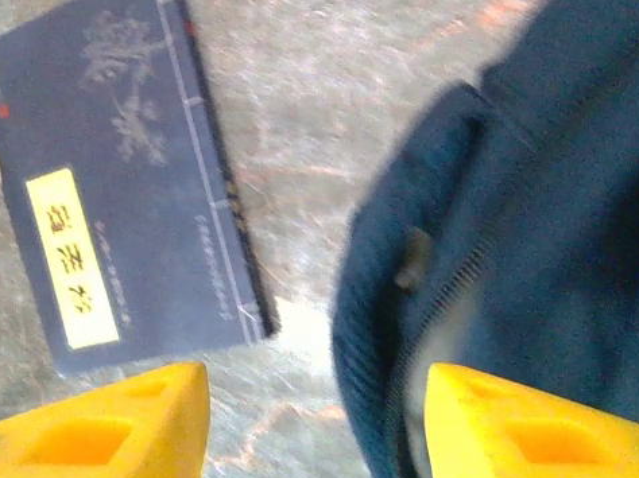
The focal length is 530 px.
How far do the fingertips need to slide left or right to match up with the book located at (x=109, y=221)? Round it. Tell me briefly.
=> That's 11 cm to the left.
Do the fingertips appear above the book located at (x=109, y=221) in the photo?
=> No.
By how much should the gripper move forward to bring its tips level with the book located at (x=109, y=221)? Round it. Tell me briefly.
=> That'd be 16 cm.
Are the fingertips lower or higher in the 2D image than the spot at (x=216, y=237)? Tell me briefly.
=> In the 2D image, the fingertips appear lower than the spot at (x=216, y=237).
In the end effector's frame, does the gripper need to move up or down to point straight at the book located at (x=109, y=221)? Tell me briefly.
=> It's down.
